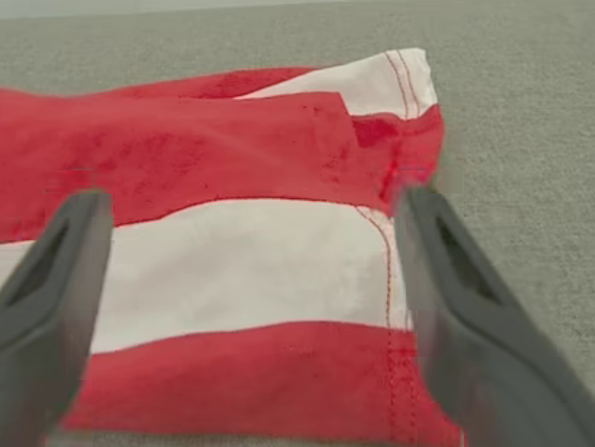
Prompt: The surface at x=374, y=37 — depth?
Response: I'd estimate 0.391 m.

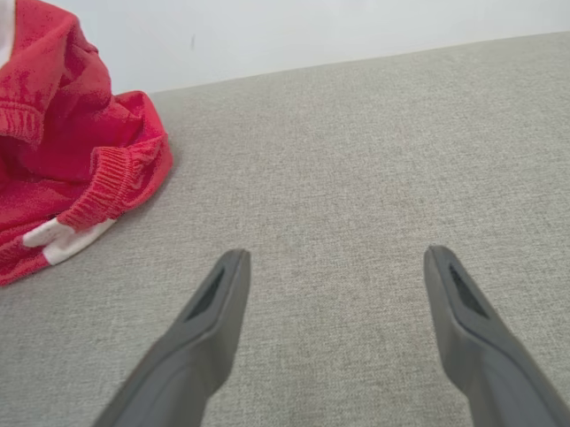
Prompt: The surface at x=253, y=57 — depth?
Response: I'd estimate 0.642 m.

